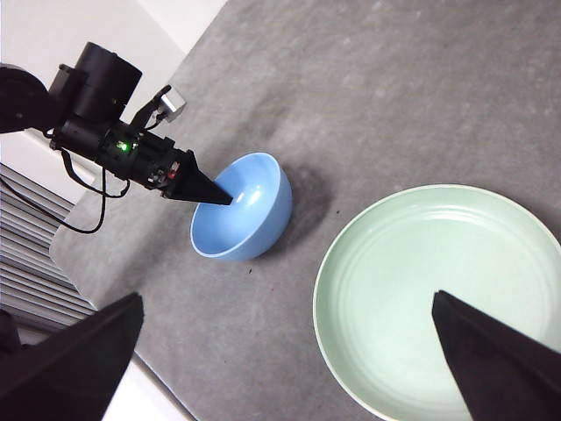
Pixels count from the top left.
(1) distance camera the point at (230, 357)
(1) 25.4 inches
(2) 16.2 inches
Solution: (2) 16.2 inches
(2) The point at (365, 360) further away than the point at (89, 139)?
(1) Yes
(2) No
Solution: (2) No
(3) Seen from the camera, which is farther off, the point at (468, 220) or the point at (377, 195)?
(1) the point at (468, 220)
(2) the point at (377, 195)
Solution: (2) the point at (377, 195)
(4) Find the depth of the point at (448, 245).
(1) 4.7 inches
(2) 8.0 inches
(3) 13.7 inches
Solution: (3) 13.7 inches
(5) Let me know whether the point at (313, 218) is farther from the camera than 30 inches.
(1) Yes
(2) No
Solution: (2) No
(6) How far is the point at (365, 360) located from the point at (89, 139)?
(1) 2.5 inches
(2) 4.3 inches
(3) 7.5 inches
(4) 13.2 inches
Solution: (4) 13.2 inches
